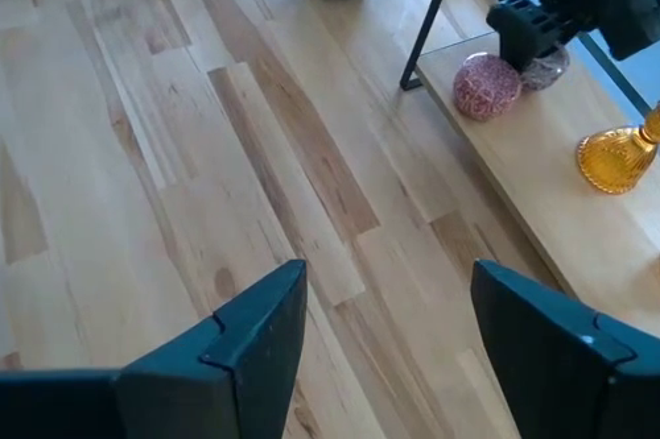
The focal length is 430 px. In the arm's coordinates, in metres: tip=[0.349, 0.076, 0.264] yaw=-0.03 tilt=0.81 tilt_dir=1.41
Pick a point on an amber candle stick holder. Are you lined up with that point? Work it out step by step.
Amber candle stick holder: at (617, 153)
Going straight down, the gripper lands at: (322, 365)
Offset right in the image: about 0.282 m
Offset up in the image: about 0.198 m
Image right, in the arm's axes = (cos(yaw), sin(yaw)) = (cos(-0.03), sin(-0.03)) = (1.000, -0.030)
Image up, in the arm's axes = (-sin(yaw), cos(yaw)) = (0.030, 1.000)
Move = offset right * image right + offset up * image up = 0.282 * (1.000, -0.030) + 0.198 * (0.030, 1.000) = (0.288, 0.190) m
Goal = tip + move = (0.349, 0.076) + (0.288, 0.190) = (0.637, 0.266) m
Length of the move = sqrt(0.288^2 + 0.190^2) = 0.345 m
Lined up (within 0.02 m)? 0.345 >= 0.02, so no
